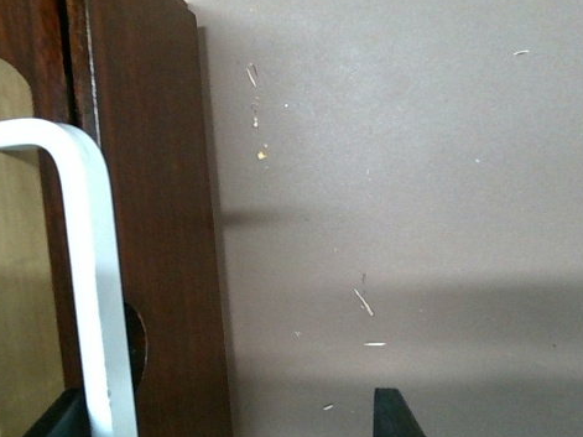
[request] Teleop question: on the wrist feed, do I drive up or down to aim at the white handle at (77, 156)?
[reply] up
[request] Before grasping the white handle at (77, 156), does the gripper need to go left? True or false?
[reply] true
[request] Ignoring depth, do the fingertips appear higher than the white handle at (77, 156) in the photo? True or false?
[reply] false
